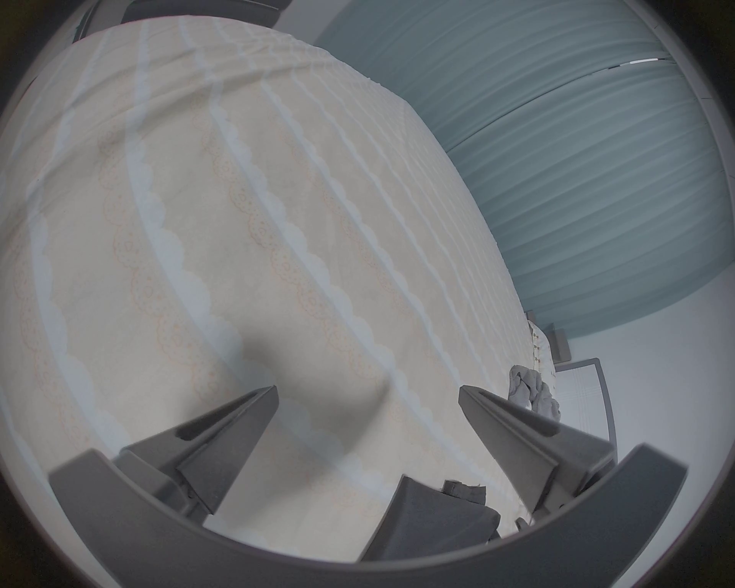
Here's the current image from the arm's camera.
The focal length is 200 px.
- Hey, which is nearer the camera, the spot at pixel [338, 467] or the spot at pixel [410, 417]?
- The nearer one is the spot at pixel [338, 467].
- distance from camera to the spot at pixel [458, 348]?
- Maybe 25 centimetres.
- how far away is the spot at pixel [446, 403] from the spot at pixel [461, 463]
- Close to 10 centimetres.
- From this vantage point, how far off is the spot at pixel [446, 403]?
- Roughly 20 centimetres.
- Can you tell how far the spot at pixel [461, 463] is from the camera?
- 19 centimetres.
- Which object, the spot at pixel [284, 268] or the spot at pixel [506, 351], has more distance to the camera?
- The spot at pixel [506, 351], it's more distant.
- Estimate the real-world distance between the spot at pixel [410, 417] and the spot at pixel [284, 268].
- Somewhere around 16 centimetres.
